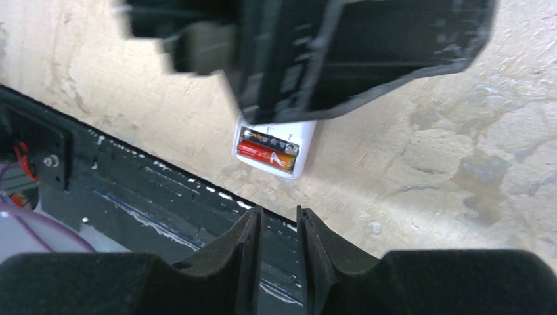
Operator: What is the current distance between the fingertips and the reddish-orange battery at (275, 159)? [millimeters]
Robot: 59
